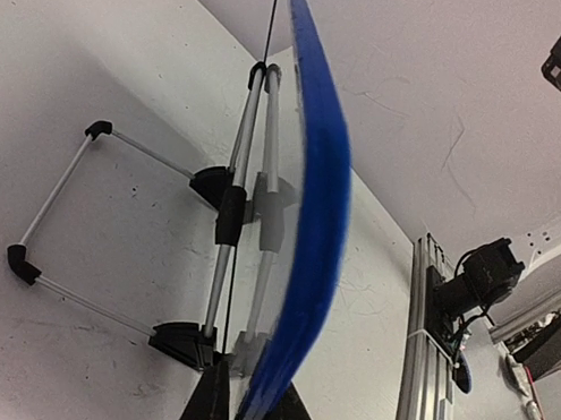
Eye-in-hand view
distance to the spot at 547,187 minus distance to the spot at 513,10:
10 centimetres.
far object the spot at 223,103 vs the spot at 78,296:
The spot at 223,103.
the spot at 236,39 depth from viewpoint:
74 centimetres.
the spot at 496,400 distance to camera:
60 centimetres.
the spot at 257,417 range from camera:
7 centimetres.
